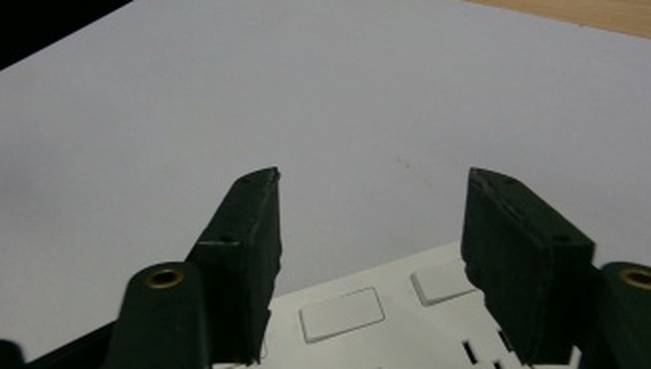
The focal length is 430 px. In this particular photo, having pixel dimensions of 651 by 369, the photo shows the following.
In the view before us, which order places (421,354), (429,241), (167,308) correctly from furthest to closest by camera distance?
(429,241) → (421,354) → (167,308)

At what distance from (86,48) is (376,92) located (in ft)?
0.94

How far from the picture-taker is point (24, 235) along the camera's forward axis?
249mm

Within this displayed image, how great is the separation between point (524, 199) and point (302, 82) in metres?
0.24

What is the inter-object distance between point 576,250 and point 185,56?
34.6cm

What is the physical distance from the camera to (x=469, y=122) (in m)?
0.25

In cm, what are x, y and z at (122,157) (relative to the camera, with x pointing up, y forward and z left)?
(1.8, 28.1, 13.2)

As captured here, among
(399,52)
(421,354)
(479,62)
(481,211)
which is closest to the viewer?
(481,211)

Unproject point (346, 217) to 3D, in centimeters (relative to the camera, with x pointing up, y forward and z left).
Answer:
(-1.6, 21.9, -1.1)

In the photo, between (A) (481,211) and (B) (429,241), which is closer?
(A) (481,211)

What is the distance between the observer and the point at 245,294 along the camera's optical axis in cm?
7.6

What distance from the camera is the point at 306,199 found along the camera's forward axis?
0.756 ft

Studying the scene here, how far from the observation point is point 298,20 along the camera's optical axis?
364 millimetres

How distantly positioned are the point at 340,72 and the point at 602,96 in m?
0.16

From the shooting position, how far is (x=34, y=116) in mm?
334

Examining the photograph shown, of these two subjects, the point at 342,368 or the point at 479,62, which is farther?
the point at 479,62

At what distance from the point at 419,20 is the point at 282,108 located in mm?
135

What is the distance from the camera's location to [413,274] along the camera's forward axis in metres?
0.16

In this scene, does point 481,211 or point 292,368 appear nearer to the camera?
point 481,211

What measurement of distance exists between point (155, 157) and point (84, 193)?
0.05 m

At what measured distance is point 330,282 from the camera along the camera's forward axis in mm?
168

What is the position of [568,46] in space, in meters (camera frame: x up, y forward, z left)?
(0.091, 0.277, -0.161)

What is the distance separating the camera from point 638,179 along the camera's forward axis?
20.3 centimetres
